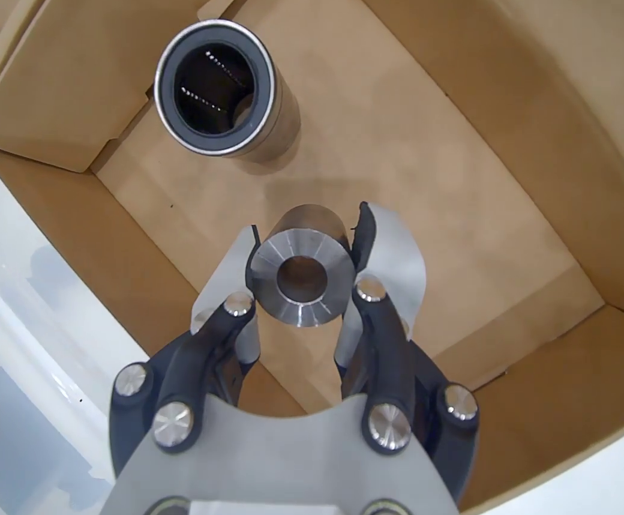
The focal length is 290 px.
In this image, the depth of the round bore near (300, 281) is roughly 0.105 meters.
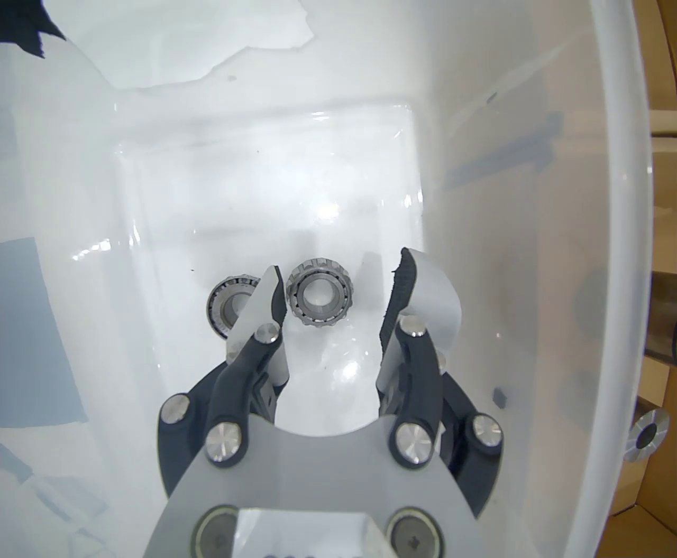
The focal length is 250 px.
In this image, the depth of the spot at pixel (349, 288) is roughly 0.139 meters.
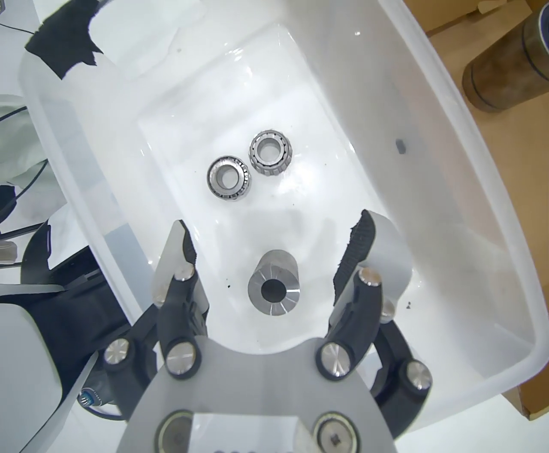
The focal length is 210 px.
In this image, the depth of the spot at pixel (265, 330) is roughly 0.200 meters.
